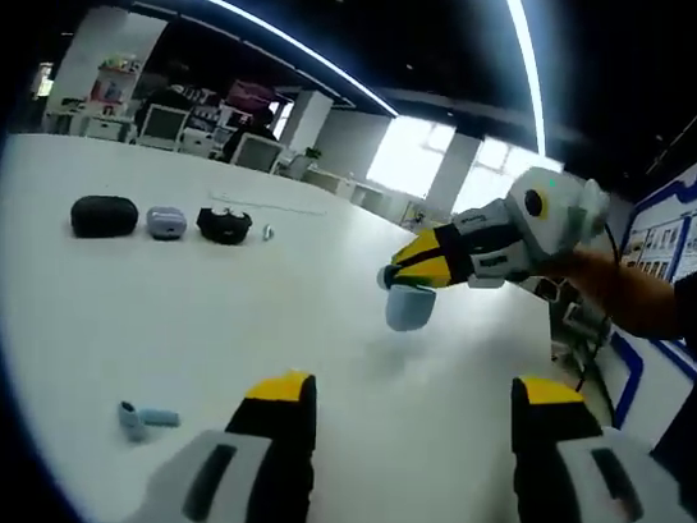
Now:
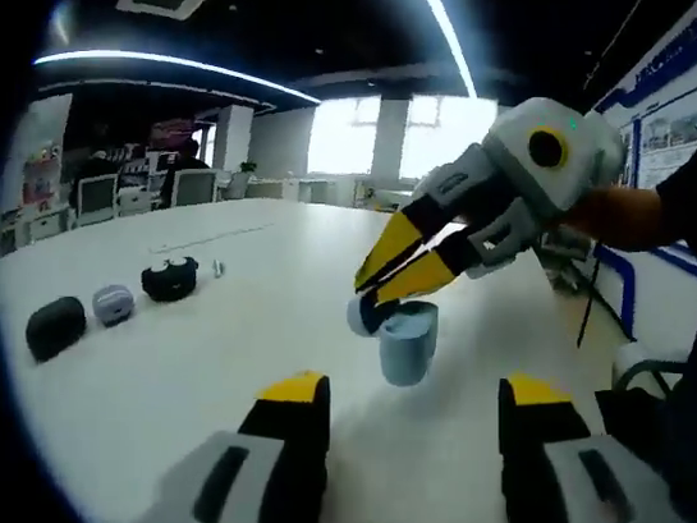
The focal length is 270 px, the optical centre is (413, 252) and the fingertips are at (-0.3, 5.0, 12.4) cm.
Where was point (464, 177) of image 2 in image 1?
[485, 219]
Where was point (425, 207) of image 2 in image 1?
[448, 231]
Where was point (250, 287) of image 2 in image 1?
[290, 261]
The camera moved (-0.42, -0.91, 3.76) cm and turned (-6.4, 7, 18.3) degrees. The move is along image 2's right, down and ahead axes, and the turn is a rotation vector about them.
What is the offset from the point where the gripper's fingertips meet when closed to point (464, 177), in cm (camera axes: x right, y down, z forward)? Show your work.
In image 1: (485, 219)
Lens distortion: too large to triangulate
Estimated depth: about 17.1 cm
Right of the camera: about 3.4 cm
Down from the camera: about -5.0 cm
From the fingertips = (right, down, depth) - fingertips = (3.4, -5.0, 17.1) - (-0.3, 5.0, 12.4) = (3.7, -10.0, 4.7) cm
Between the fingers? no
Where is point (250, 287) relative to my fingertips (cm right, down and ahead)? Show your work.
In image 1: (290, 261)
Lens distortion: too large to triangulate
Estimated depth: about 25.3 cm
Right of the camera: about -17.7 cm
Down from the camera: about 3.8 cm
From the fingertips = (right, down, depth) - fingertips = (-17.7, 3.8, 25.3) - (-0.3, 5.0, 12.4) = (-17.4, -1.2, 12.9) cm
Between the fingers? no
